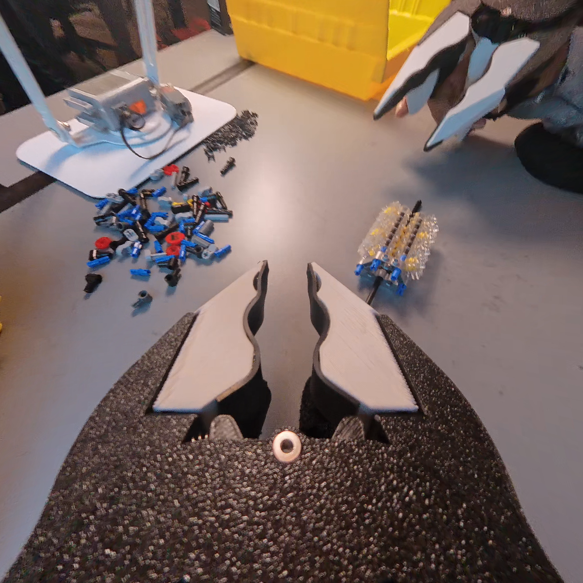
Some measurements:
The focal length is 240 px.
Say how much deeper the surface at [168, 0] sits than the white base plate seen at [94, 167].
A. 6.396 m B. 1.335 m C. 2.922 m D. 13.999 m
B
Distance from camera: which is greater, the surface at [361, 337] or the surface at [171, 118]?
A. the surface at [361, 337] B. the surface at [171, 118]
B
Quick sanity check: the surface at [184, 82] more than 0.69 m out from the camera?
A. Yes B. No
B
Give me the range from the camera to the surface at [212, 32].
A. 0.504 m B. 0.257 m C. 1.935 m D. 0.987 m
A
What's the distance from my viewpoint to the surface at [218, 28]?
A. 0.495 m B. 0.236 m
A
I'm checking: the surface at [53, 465] further than 0.062 m from the camera?
A. No B. Yes
B
Quick check: how far is the white base plate seen at [94, 167] from the surface at [184, 82]?
A. 0.457 m B. 0.232 m
B
If I drew a straight line from the surface at [53, 465] to the surface at [168, 0], how long would it be?
A. 1.333 m B. 2.572 m C. 4.960 m
B
